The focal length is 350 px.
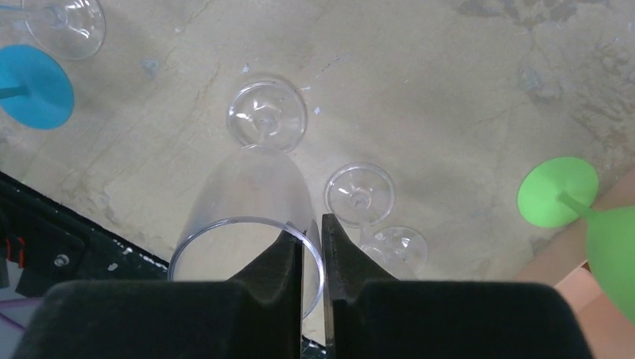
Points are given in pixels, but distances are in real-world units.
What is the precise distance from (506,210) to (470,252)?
5.7cm

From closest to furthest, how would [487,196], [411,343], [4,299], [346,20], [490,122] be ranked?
[411,343] < [346,20] < [490,122] < [487,196] < [4,299]

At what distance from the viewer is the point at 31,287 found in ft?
1.27

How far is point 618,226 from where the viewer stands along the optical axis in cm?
23.0

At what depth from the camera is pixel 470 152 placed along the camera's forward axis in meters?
0.32

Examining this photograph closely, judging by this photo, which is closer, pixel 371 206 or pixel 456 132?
pixel 456 132

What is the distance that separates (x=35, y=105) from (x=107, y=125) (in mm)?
65

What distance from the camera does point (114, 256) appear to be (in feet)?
1.23

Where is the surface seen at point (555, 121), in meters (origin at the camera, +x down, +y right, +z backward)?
(-0.052, 0.214, -0.308)

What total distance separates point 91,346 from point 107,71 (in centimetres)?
34.0

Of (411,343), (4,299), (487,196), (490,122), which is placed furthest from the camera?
(4,299)

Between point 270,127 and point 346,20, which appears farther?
point 270,127

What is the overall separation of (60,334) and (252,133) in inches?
11.74

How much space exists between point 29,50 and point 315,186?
28.1cm

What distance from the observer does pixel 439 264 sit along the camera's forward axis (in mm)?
368

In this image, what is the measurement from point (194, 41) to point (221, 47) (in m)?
0.02

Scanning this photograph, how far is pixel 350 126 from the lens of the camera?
316 millimetres

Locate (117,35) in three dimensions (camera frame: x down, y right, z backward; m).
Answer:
(-0.124, -0.172, -0.294)

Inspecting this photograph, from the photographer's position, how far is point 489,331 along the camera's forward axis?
0.103ft

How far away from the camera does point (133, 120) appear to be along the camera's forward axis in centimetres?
32.1

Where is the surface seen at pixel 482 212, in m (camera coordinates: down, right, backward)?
(0.033, 0.164, -0.343)

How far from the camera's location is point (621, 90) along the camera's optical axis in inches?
11.68
